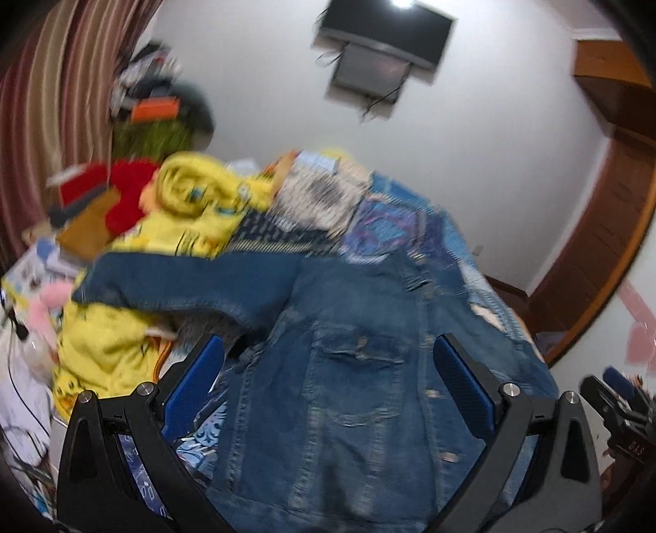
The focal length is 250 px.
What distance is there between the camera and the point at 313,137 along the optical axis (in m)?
1.421

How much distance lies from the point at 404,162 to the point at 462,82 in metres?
0.693

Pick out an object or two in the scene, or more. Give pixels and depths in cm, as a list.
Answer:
- blue denim jacket [352, 369]: 30.1 cm
- yellow blanket [192, 204]: 44.2 cm

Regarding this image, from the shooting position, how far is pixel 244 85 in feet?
4.039

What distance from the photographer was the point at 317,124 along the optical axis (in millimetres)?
1372

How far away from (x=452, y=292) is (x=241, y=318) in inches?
15.56

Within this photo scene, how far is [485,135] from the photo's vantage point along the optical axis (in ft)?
4.118

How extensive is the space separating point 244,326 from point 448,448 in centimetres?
27.2

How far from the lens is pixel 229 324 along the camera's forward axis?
31.3 centimetres

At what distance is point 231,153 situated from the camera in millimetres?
1498

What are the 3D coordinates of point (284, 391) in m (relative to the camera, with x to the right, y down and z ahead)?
(-0.051, 0.144, 0.260)

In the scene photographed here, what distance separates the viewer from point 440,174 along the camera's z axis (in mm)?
1465

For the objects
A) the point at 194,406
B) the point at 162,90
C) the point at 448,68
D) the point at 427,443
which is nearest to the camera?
the point at 194,406

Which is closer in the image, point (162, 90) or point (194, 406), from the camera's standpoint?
point (194, 406)

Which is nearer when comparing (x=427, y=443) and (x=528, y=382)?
(x=427, y=443)

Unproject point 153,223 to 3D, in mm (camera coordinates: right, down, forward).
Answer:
(-356, -83, 416)

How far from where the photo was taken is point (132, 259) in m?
0.319

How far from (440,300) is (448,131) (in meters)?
1.347
